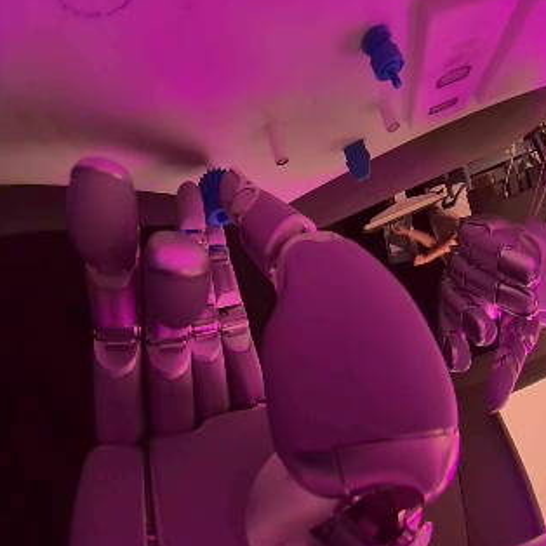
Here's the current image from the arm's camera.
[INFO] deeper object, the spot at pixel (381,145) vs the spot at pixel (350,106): The spot at pixel (381,145).
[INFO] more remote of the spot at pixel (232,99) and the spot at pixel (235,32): The spot at pixel (232,99).
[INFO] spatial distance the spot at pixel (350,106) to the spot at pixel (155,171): 118 mm.
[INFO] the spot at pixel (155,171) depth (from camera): 116 mm.
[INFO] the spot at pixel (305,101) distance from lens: 108 mm.
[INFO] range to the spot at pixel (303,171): 200 mm.
